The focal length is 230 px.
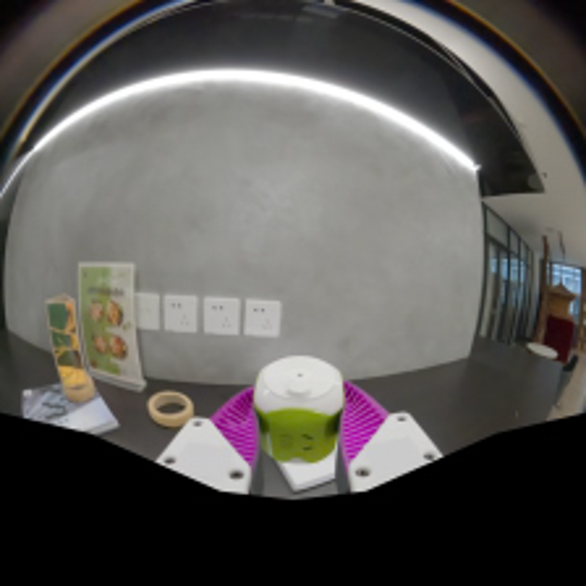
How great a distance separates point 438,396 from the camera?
0.502 metres

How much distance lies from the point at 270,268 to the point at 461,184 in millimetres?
916

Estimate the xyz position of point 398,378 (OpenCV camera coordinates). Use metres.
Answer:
(0.339, 0.275, 0.643)

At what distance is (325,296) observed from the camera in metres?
0.588

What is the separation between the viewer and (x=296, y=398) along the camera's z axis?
9.8 cm

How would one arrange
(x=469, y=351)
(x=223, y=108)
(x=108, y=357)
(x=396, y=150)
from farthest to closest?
1. (x=469, y=351)
2. (x=396, y=150)
3. (x=223, y=108)
4. (x=108, y=357)

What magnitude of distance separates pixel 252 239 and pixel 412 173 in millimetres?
586

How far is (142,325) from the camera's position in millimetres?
480

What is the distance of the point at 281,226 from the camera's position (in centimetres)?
54.3

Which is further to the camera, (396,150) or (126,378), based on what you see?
(396,150)

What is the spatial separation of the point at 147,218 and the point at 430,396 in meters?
0.886

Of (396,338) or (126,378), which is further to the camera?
(396,338)

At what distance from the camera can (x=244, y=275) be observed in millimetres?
533

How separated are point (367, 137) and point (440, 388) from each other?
820mm

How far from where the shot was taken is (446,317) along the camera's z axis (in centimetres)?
72.1

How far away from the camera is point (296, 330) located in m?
0.579

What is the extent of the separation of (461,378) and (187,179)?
1.037 m

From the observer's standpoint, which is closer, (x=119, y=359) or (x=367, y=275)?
(x=119, y=359)

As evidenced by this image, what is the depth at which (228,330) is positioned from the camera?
53.4 cm

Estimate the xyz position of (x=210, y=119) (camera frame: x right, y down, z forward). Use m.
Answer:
(-0.230, -0.481, 0.463)

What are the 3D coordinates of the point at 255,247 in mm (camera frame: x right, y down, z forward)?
(-91, -107, 532)

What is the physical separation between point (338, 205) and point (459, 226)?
1.847 ft

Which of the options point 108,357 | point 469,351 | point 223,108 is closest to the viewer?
point 108,357
